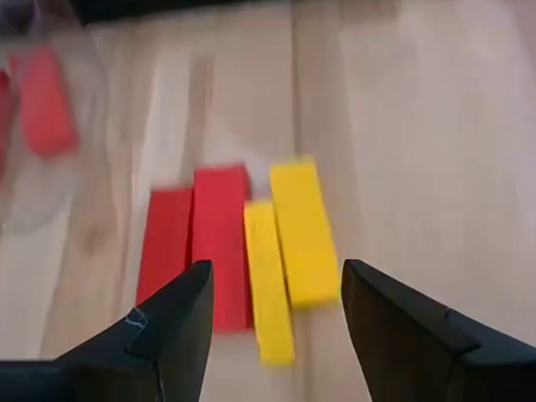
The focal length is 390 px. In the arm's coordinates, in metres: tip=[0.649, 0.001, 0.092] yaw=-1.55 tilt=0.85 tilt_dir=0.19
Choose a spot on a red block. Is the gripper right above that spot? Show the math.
Red block: at (221, 187)
Going straight down, the gripper lands at: (307, 336)
Offset right in the image ~ -0.040 m
Offset up in the image ~ 0.076 m
Image right, in the arm's axes = (cos(yaw), sin(yaw)) = (cos(-1.55), sin(-1.55)) = (0.021, -1.000)
Image up, in the arm's axes = (-sin(yaw), cos(yaw)) = (1.000, 0.021)
Move = offset right * image right + offset up * image up = -0.040 * (0.021, -1.000) + 0.076 * (1.000, 0.021) = (0.075, 0.042) m
Target = tip + move = (0.649, 0.001) + (0.075, 0.042) = (0.724, 0.043) m
Distance to move = sqrt(0.075**2 + 0.042**2) = 0.086 m
Lined up (within 0.02 m)? 0.086 >= 0.02, so no
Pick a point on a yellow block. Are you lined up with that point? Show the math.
Yellow block: at (264, 253)
Going straight down, the gripper lands at: (307, 336)
Offset right in the image ~ -0.017 m
Offset up in the image ~ 0.034 m
Image right, in the arm's axes = (cos(yaw), sin(yaw)) = (cos(-1.55), sin(-1.55)) = (0.021, -1.000)
Image up, in the arm's axes = (-sin(yaw), cos(yaw)) = (1.000, 0.021)
Move = offset right * image right + offset up * image up = -0.017 * (0.021, -1.000) + 0.034 * (1.000, 0.021) = (0.034, 0.018) m
Target = tip + move = (0.649, 0.001) + (0.034, 0.018) = (0.683, 0.019) m
Distance to move = sqrt(0.034**2 + 0.018**2) = 0.038 m
Lined up (within 0.02 m)? 0.038 >= 0.02, so no
